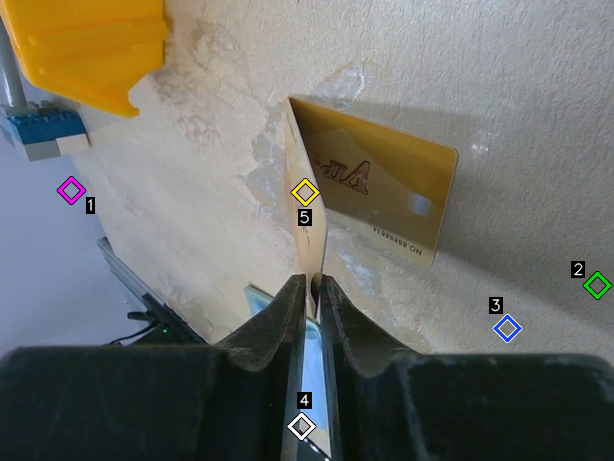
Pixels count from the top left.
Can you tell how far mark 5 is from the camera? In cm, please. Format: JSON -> {"result_cm": 15.2}
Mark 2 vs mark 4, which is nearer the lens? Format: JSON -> {"result": "mark 2"}
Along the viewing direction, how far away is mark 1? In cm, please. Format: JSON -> {"result_cm": 63.4}
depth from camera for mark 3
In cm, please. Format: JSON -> {"result_cm": 14.1}
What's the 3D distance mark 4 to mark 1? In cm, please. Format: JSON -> {"result_cm": 55.0}
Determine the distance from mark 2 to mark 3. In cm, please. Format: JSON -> {"result_cm": 3.8}
